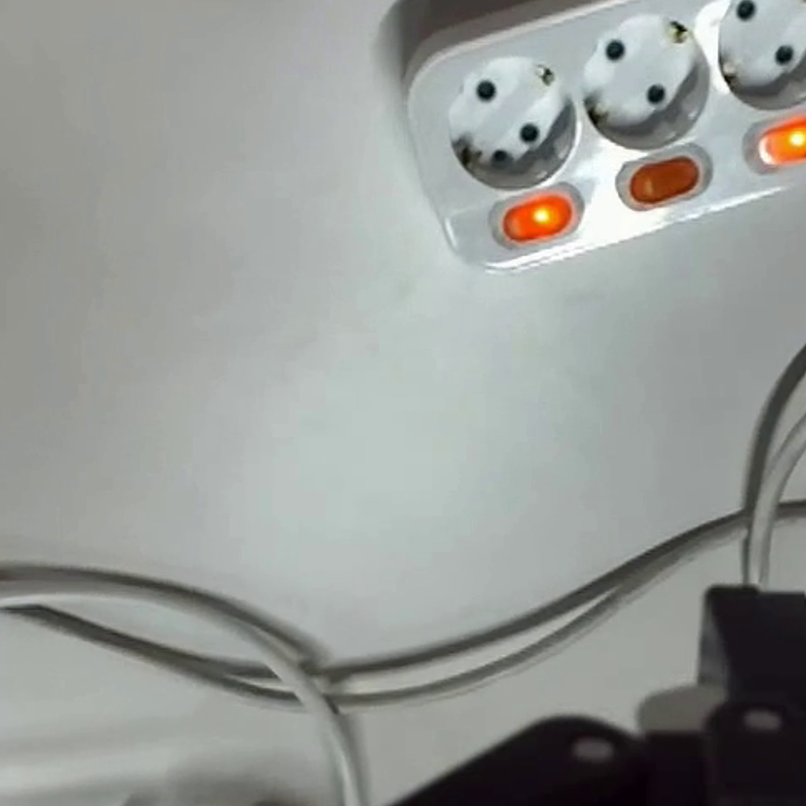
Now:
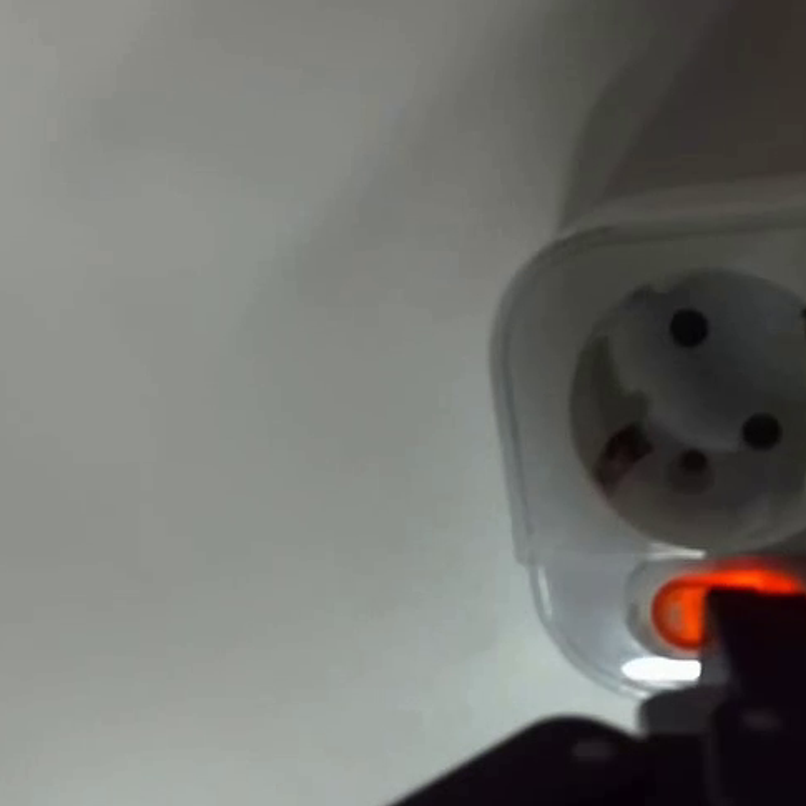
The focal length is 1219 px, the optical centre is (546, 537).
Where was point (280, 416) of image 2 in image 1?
[271, 191]
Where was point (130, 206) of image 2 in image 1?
[166, 92]
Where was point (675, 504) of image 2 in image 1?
[500, 173]
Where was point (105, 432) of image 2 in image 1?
[171, 225]
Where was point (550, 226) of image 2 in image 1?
[397, 56]
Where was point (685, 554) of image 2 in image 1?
[513, 196]
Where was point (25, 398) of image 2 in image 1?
[120, 216]
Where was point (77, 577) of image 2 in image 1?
[168, 316]
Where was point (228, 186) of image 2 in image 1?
[220, 70]
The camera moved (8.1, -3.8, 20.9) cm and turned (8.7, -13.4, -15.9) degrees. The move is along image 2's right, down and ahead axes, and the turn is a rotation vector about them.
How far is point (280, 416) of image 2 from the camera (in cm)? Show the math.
Match in image 1: (271, 191)
Lens distortion: small
With the camera's turn undone = (271, 191) rotated by (-8.7, 13.4, 15.9) degrees = (636, 367)
Parallax in x = 636 - 280 = 356 px
Pixels from centre = 636 - 546 = 90 px
Depth = (focal length * move right - pixels from centre * move ahead) / parallax = (1219 * 8.1 - 90 * 20.9) / 356 = (9873.9 - 1881) / 356 = 7992.9 / 356 = 22.5 cm
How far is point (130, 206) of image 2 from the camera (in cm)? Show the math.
Match in image 1: (166, 92)
Lens distortion: small
With the camera's turn undone = (166, 92) rotated by (-8.7, 13.4, 15.9) degrees = (569, 260)
Parallax in x = 569 - 130 = 439 px
Pixels from centre = 569 - 546 = 23 px
Depth = (focal length * move right - pixels from centre * move ahead) / parallax = (1219 * 8.1 - 23 * 20.9) / 439 = (9873.9 - 480.7) / 439 = 9393.2 / 439 = 21.4 cm
